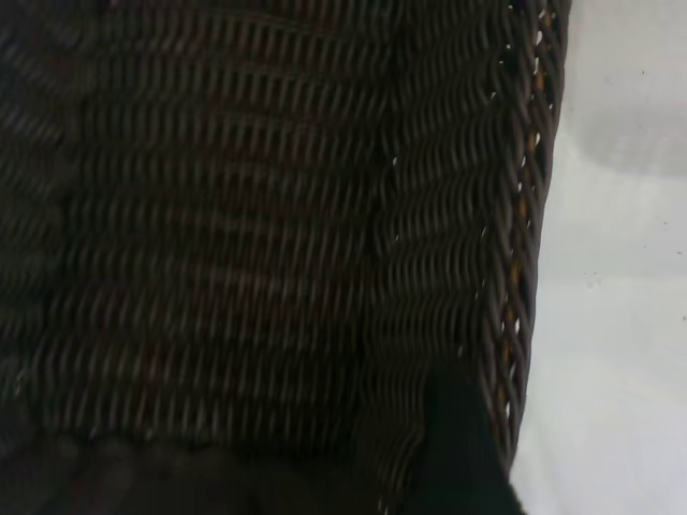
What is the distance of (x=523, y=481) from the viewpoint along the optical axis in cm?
30.2

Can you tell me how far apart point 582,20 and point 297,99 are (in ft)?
0.51

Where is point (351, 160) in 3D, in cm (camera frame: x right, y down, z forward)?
(0.0, -4.7, 29.4)

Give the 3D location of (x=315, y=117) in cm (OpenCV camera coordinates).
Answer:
(-1.6, -6.6, 29.5)

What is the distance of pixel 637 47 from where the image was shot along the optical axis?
0.34 metres

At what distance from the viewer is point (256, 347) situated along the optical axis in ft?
0.91

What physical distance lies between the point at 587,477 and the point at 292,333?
0.15 m

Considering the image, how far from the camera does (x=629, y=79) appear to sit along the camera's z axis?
33.5cm

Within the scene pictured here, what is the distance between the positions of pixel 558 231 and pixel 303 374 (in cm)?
14.2

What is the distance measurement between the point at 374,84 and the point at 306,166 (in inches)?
1.98

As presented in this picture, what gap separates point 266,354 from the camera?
0.28 m

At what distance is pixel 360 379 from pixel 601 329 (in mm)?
122

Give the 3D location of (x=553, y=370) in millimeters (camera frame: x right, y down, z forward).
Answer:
(95, 50, 309)

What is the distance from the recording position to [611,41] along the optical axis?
13.28 inches

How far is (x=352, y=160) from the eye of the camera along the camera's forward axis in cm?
29.5

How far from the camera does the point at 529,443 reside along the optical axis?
304 millimetres

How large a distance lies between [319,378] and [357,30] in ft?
0.52

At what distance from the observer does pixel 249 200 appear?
28.6 centimetres
